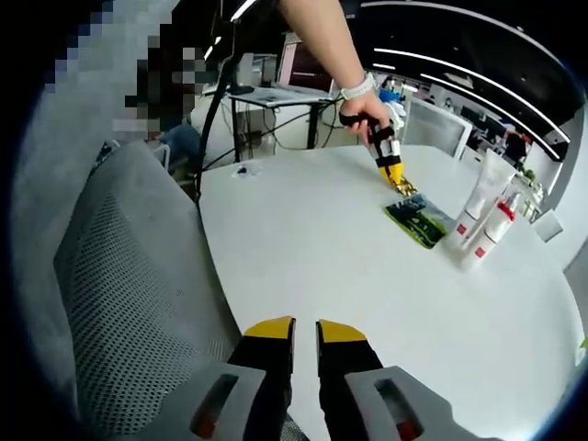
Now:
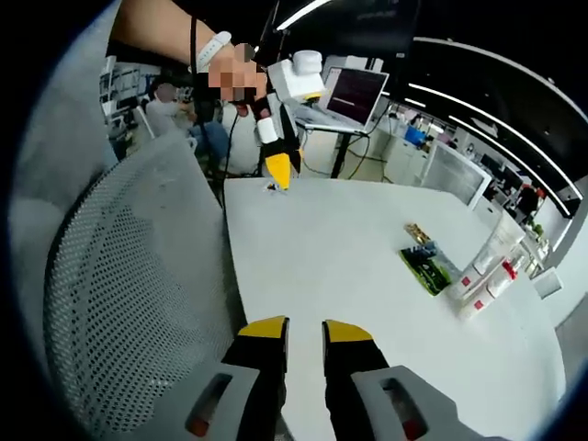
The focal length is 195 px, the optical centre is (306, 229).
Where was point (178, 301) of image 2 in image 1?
[158, 300]
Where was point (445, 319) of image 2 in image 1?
[446, 272]
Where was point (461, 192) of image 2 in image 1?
[444, 145]
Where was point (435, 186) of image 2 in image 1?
[417, 143]
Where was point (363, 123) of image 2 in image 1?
[327, 91]
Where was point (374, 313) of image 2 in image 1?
[366, 277]
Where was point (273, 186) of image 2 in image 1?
[244, 169]
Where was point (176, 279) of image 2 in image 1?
[153, 278]
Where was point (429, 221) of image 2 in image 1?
[413, 175]
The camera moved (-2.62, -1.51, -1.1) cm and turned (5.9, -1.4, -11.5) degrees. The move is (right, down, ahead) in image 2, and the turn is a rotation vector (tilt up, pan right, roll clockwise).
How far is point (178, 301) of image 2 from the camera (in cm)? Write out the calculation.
Same point in image 1: (158, 300)
Lens distortion: too large to triangulate
Estimated depth ~ 13.2 cm
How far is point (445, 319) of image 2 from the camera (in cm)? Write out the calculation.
Same point in image 1: (446, 272)
Lens distortion: too large to triangulate
Estimated depth ~ 23.6 cm
